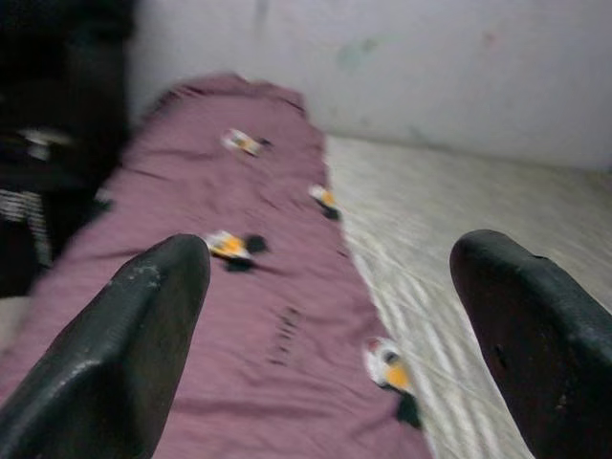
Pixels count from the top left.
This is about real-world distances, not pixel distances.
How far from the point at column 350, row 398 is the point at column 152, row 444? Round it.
18 in
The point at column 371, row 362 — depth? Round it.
21 in
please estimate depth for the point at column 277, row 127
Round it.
44 in
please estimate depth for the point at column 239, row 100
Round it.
45 in
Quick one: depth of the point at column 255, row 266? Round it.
26 in
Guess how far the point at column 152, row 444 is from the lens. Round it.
3 in
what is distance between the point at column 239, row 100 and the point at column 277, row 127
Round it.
6 in
